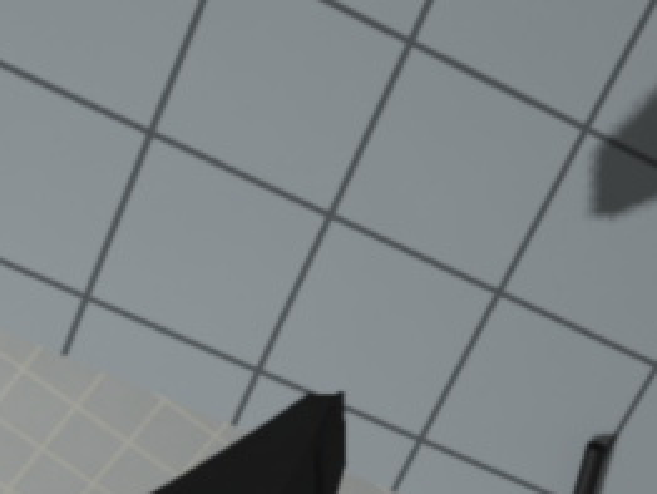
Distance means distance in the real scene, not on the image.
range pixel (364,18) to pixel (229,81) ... 0.029m
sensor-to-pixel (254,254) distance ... 0.185m
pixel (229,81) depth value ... 0.175m
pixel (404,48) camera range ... 0.168m
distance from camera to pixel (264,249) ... 0.184m
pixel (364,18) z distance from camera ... 0.168m
